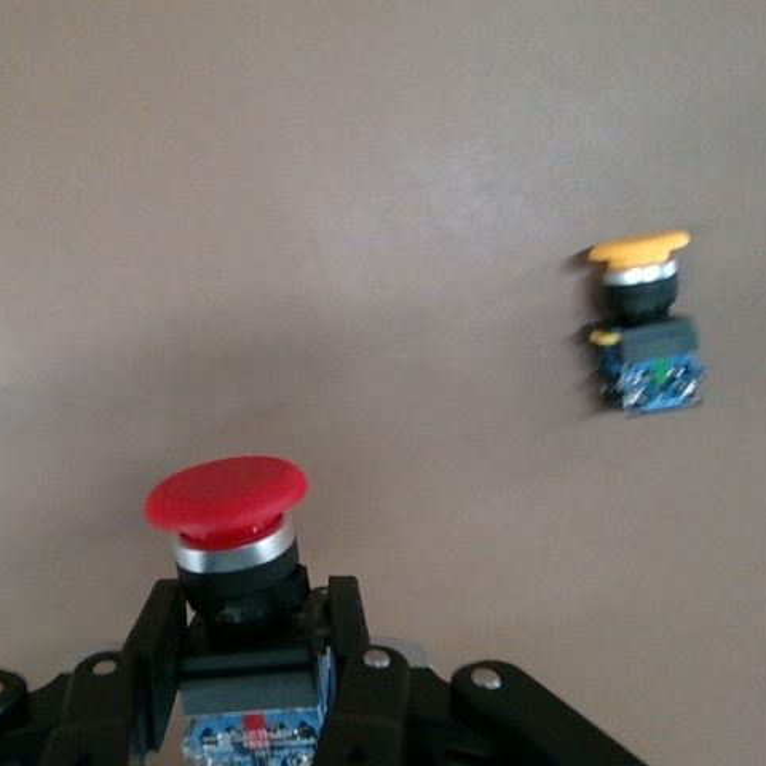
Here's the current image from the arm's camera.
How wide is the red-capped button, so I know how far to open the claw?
3.7 cm
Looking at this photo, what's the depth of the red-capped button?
13.6 cm
